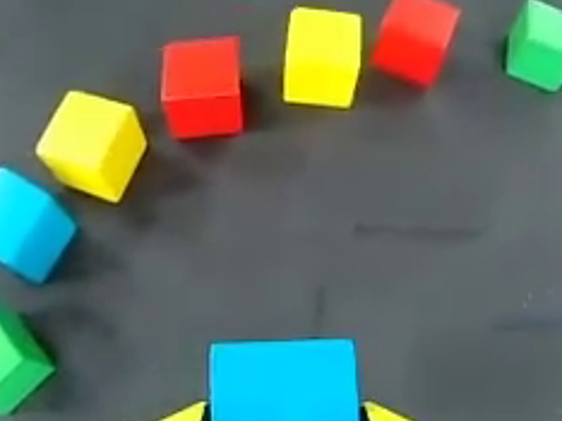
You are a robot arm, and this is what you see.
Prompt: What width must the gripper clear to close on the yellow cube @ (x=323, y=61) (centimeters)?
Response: 3.0 cm

